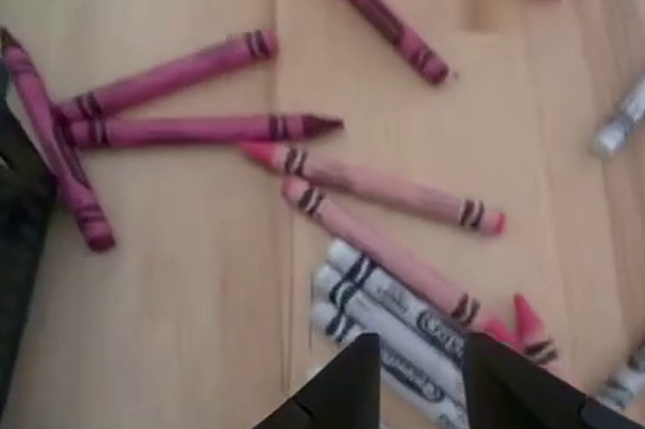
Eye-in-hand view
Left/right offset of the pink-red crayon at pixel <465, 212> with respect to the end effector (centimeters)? Looks like 1.7 cm right.
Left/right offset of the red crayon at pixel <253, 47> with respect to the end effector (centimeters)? Looks like 5.5 cm left.
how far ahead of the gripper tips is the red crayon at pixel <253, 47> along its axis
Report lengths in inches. Around 4.0 in to go.
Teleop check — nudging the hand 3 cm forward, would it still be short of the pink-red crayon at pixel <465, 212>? Yes.
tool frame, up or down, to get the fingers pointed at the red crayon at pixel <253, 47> Move up.
